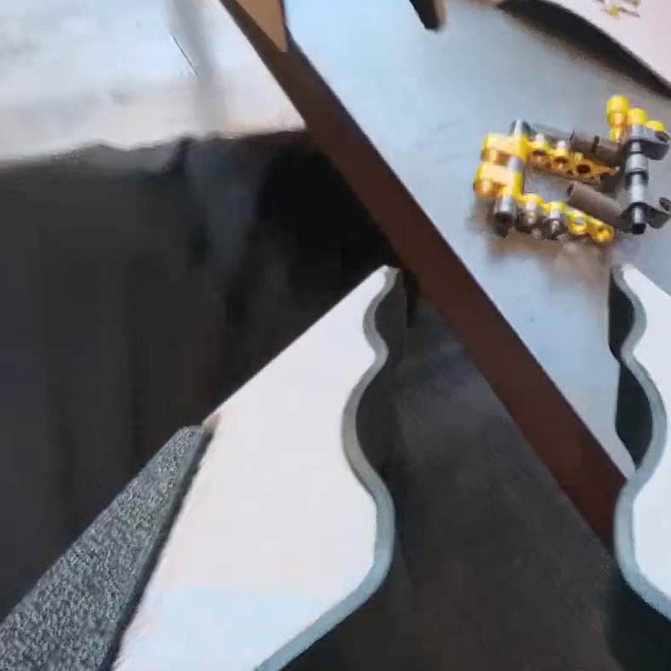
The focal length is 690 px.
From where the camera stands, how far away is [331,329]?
0.382 ft

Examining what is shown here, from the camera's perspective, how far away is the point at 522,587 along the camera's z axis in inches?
8.89

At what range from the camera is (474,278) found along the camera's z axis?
0.202 metres

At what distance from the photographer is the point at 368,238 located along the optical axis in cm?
32.0

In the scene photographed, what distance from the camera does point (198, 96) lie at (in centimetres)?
134.3

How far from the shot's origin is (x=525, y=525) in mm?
235

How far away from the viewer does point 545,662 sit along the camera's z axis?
21.2 cm

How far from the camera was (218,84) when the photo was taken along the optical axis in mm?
1360

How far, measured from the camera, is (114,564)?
3.19 inches
